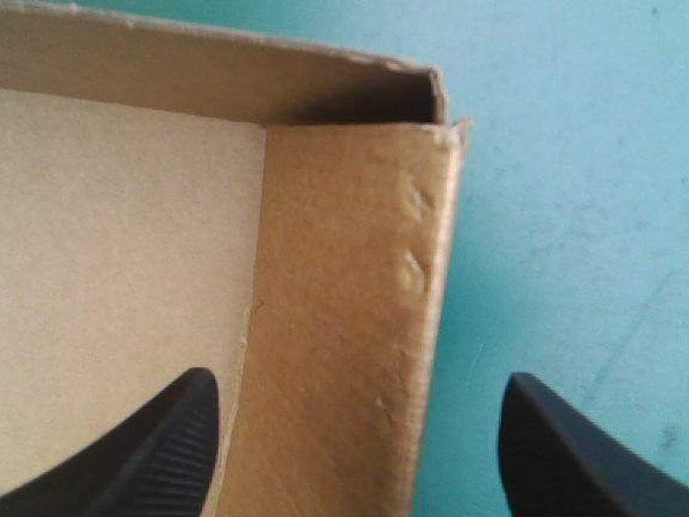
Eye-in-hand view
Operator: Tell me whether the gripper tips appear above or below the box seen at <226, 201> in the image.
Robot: below
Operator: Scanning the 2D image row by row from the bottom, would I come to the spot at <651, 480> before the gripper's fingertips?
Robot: yes
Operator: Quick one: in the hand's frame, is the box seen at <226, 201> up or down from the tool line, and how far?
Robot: up by 2.2 centimetres
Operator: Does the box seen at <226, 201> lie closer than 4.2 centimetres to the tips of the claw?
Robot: no
